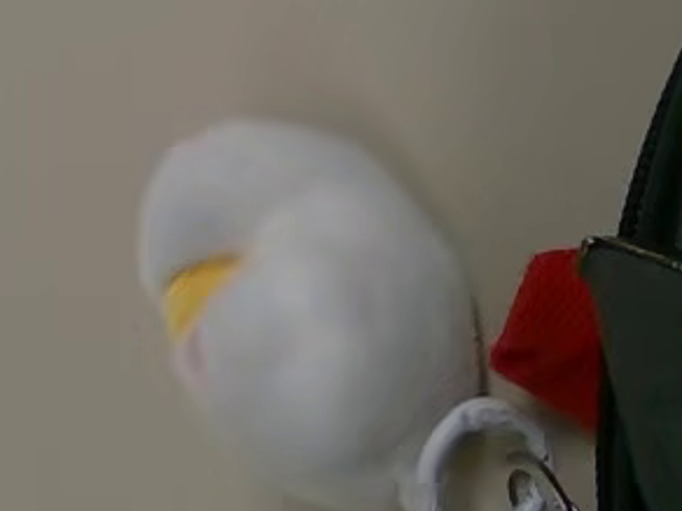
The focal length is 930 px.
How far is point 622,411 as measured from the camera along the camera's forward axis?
0.10 metres

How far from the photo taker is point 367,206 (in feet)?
0.57

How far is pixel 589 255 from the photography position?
10.1cm

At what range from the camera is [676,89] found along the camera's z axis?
0.372 ft

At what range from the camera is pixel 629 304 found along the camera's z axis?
0.10 m

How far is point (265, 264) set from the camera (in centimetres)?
17.6
